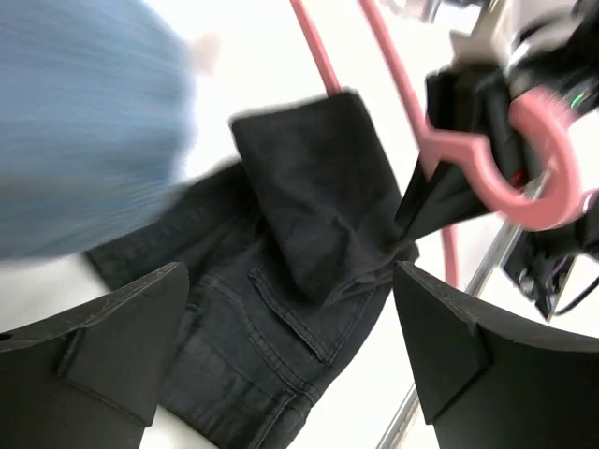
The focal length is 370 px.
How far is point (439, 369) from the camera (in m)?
0.099
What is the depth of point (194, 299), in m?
0.307
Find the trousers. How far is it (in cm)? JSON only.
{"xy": [287, 240], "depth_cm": 31.9}
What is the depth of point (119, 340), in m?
0.094
